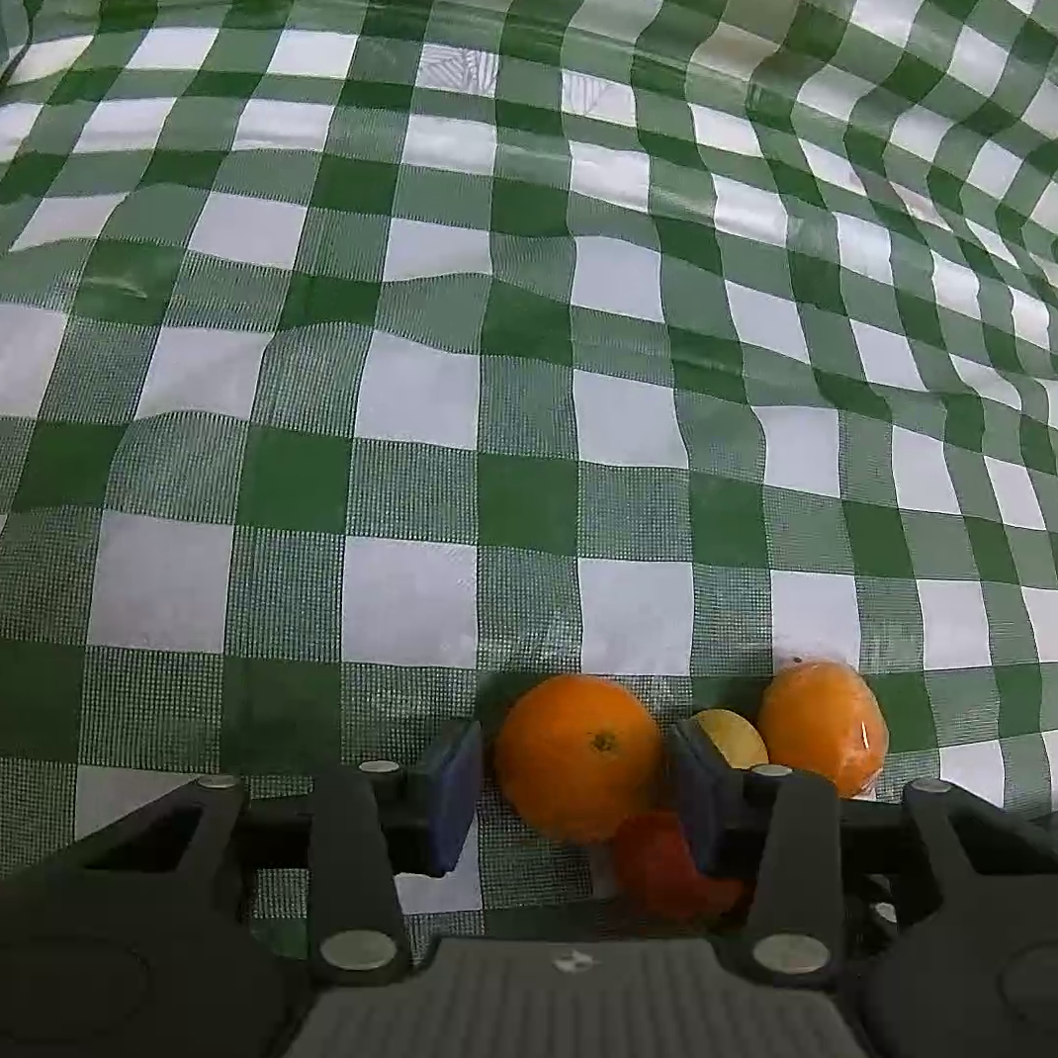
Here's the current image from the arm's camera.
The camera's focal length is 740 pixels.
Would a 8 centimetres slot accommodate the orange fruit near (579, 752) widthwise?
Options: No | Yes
Yes
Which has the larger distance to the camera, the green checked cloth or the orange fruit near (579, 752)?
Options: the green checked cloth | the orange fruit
the green checked cloth
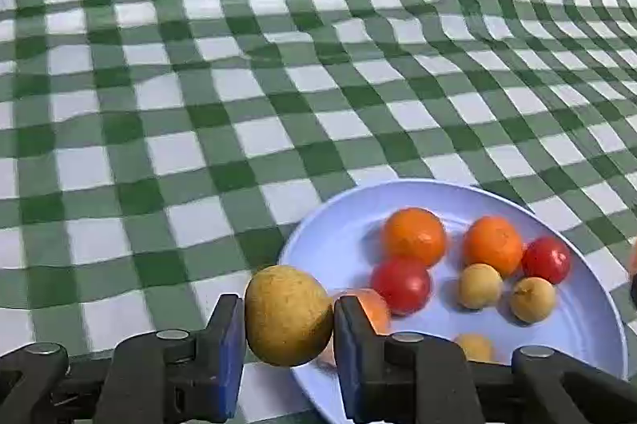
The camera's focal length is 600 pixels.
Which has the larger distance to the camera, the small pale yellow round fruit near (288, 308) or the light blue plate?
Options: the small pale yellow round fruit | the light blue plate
the light blue plate
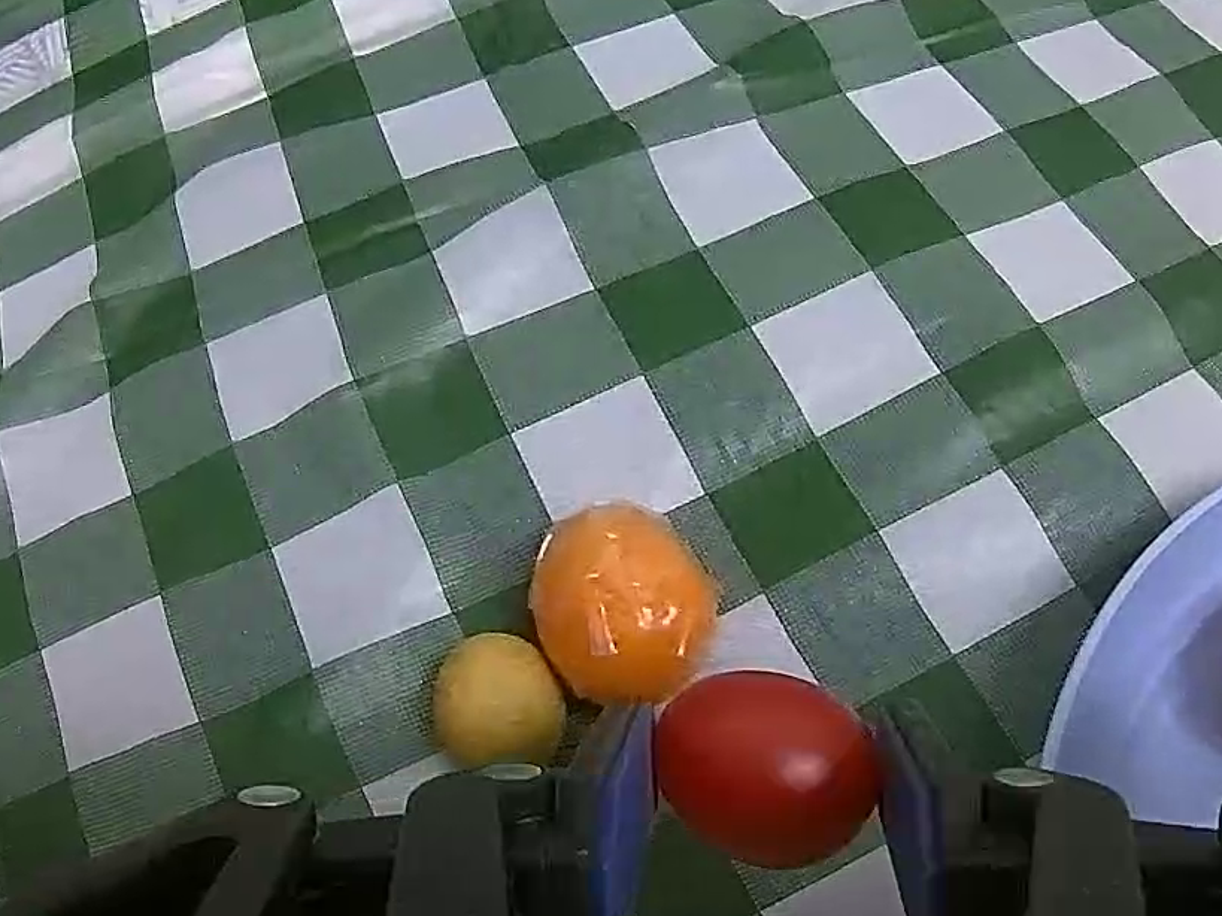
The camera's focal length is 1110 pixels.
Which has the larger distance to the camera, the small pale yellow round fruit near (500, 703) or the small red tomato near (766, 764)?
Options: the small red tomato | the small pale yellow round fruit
the small pale yellow round fruit
